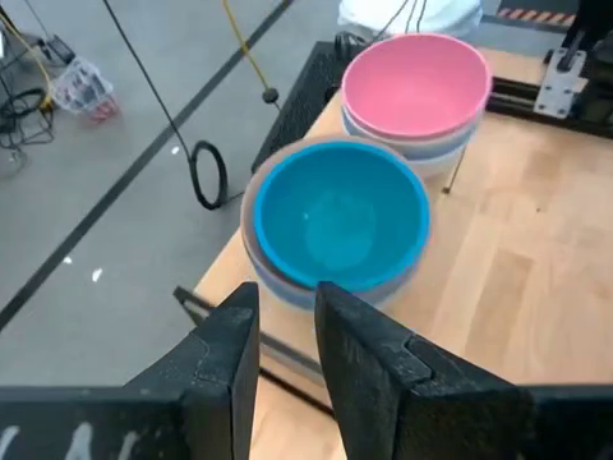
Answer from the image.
Q: Must the jaws be moved left so they line up with the blue bowl at 344,230? Write 1 for yes and 0 for no.
A: 0
Q: How far ahead along the tool axis is the blue bowl at 344,230 from the TCP, in cm?
A: 29.2
